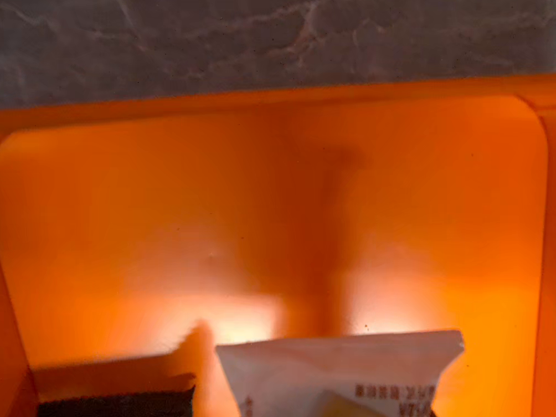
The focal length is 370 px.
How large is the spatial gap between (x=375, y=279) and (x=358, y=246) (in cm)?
1.4

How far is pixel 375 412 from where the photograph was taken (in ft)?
0.23

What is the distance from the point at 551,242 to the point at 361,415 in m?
0.10

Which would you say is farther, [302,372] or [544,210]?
[544,210]

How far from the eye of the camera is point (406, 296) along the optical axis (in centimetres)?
13.1

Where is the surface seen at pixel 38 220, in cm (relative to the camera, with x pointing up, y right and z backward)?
(-0.4, -7.3, -13.0)

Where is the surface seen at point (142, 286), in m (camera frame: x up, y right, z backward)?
(-0.025, -0.044, -0.134)

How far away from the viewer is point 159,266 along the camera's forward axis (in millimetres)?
132

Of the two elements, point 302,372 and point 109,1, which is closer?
point 302,372

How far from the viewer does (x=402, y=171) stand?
12.2cm

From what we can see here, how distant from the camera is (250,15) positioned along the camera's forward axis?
11.8 centimetres

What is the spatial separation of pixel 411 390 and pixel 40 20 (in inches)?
5.35

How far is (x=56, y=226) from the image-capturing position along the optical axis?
0.429 ft

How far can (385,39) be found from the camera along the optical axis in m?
0.12

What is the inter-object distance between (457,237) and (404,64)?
0.06 metres

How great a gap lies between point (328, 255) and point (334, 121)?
0.140 ft

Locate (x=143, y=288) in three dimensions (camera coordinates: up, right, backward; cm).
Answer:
(-2.5, -4.4, -13.4)

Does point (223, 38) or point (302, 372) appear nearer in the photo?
point (302, 372)

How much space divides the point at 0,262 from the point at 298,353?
0.11 meters

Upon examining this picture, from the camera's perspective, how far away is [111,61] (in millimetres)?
122

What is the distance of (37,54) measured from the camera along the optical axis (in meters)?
0.12
